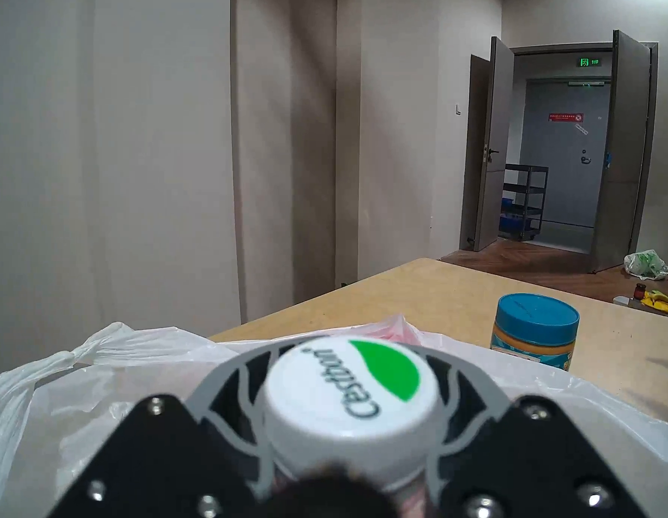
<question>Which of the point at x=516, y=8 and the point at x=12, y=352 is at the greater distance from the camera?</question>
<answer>the point at x=516, y=8</answer>
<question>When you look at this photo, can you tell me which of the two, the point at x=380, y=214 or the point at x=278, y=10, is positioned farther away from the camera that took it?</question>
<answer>the point at x=380, y=214</answer>
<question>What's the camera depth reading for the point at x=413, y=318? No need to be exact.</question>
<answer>0.5 m</answer>
